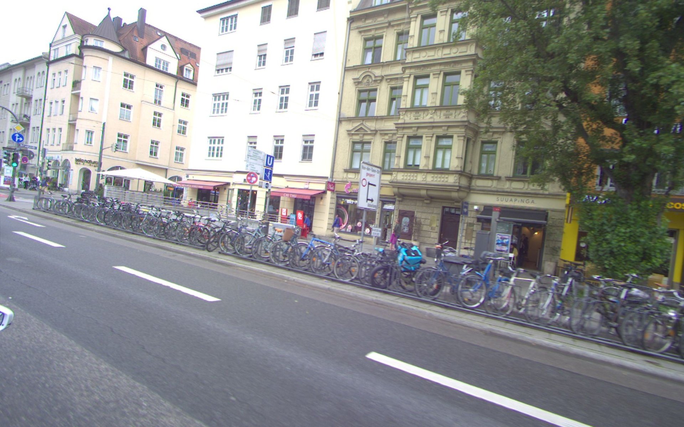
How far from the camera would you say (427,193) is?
19.5 m

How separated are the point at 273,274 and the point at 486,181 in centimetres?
1409

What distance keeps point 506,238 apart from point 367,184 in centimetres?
509

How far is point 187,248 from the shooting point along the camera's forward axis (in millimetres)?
11211

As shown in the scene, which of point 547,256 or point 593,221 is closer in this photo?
point 593,221

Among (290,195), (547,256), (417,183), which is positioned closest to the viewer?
(547,256)

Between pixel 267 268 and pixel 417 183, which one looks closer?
pixel 267 268

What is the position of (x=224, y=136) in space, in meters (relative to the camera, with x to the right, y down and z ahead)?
(-10.11, -7.08, 29.84)

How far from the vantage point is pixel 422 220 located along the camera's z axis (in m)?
20.4

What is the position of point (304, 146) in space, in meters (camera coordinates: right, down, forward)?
(-2.87, -5.36, 25.48)

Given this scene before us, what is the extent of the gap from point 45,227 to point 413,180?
16.4 meters

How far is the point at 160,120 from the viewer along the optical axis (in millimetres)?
48082

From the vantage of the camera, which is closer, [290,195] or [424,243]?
[424,243]

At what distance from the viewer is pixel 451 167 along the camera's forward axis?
61.0ft

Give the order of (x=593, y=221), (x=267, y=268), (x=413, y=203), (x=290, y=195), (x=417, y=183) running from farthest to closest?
(x=290, y=195) → (x=413, y=203) → (x=417, y=183) → (x=593, y=221) → (x=267, y=268)

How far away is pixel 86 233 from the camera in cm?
1240

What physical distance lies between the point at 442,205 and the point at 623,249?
10781 mm

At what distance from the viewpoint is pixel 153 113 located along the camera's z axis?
47129 millimetres

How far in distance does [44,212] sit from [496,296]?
20.7 metres

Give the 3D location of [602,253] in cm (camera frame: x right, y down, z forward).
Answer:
(731, 82, 991)

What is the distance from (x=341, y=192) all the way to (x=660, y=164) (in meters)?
16.9

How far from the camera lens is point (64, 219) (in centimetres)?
1550

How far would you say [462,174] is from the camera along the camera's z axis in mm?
18557
